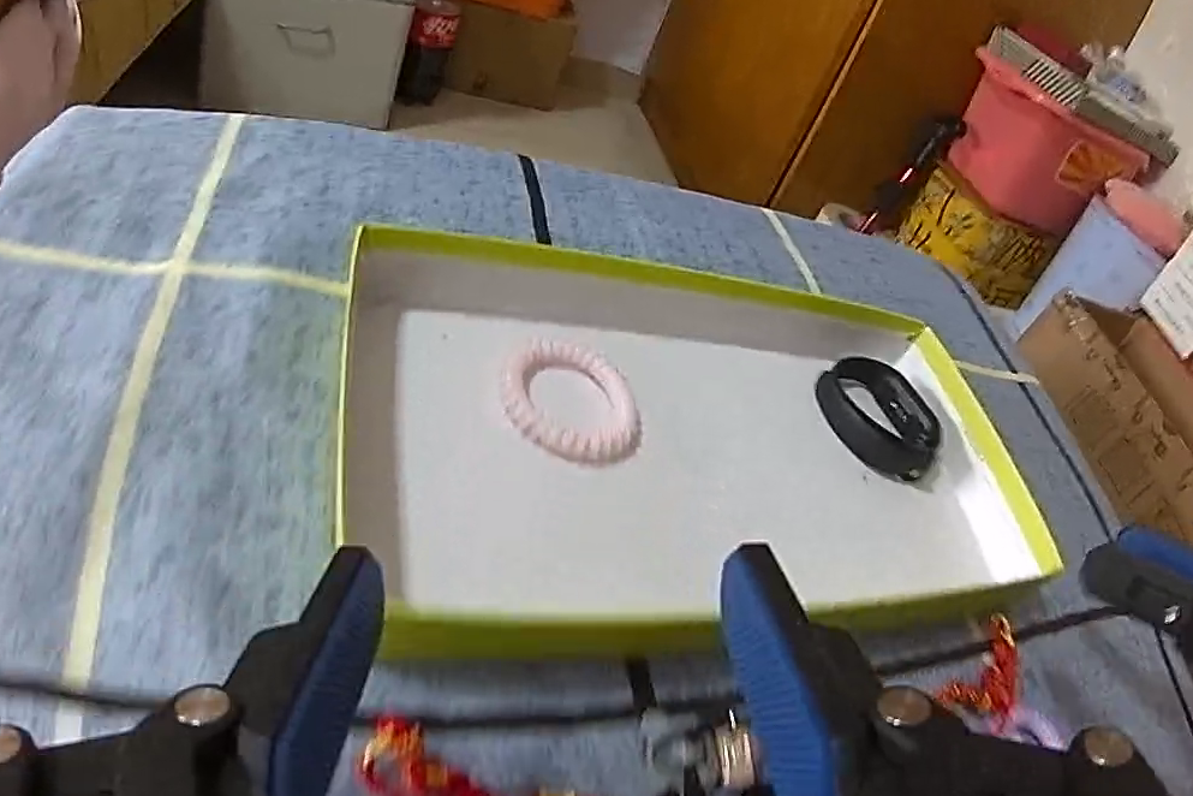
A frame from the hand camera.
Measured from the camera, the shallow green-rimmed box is 22.0cm away.
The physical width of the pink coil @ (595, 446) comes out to 5.3cm.
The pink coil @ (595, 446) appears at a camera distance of 25.6cm.
